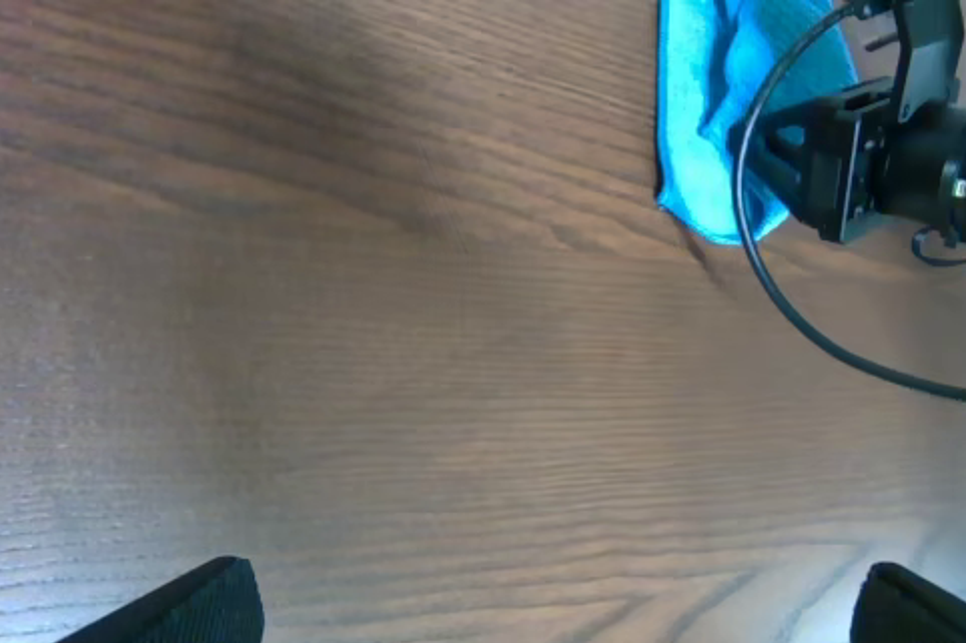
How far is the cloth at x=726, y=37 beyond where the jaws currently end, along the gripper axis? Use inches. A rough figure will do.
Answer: roughly 15 inches
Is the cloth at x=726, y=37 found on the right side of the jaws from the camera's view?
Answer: yes
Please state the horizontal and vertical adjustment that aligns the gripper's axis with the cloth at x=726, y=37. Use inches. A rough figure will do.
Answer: right 4 inches and up 3 inches
